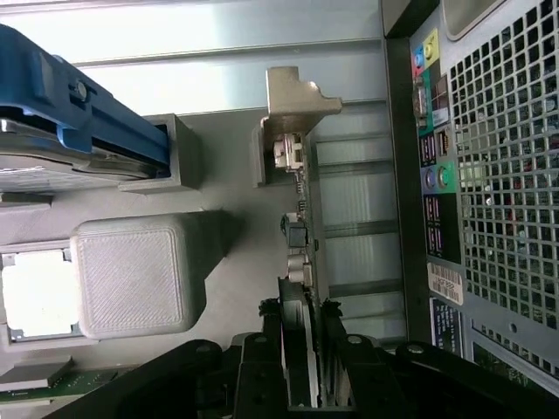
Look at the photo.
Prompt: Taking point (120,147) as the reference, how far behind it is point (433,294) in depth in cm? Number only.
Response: 8.3

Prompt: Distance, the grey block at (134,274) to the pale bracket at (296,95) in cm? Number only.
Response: 7.7

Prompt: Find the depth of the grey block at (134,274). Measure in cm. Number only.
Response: 7.6

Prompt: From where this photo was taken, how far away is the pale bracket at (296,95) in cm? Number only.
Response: 11.7

